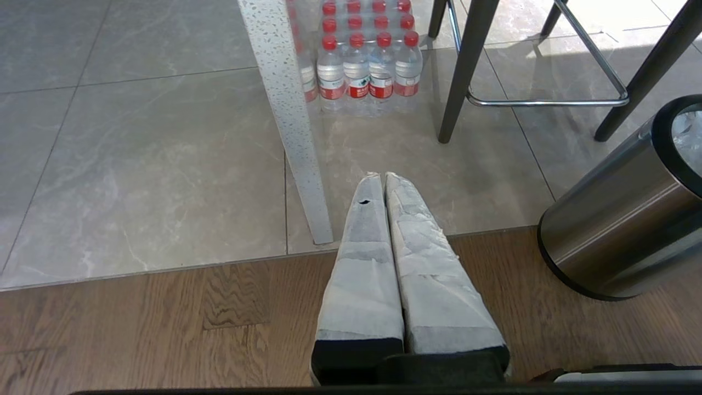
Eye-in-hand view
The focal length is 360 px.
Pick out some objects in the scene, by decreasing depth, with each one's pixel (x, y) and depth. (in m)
- plastic water bottle: [407, 21], 0.831 m
- plastic water bottle: [330, 68], 0.826 m
- plastic water bottle: [329, 24], 0.824 m
- plastic water bottle: [355, 22], 0.824 m
- plastic water bottle: [381, 22], 0.822 m
- plastic water bottle: [355, 65], 0.819 m
- plastic water bottle: [408, 60], 0.818 m
- plastic water bottle: [381, 61], 0.815 m
- dark bar stool: [682, 31], 0.631 m
- metal trash can: [632, 224], 0.531 m
- white speckled table leg: [269, 28], 0.334 m

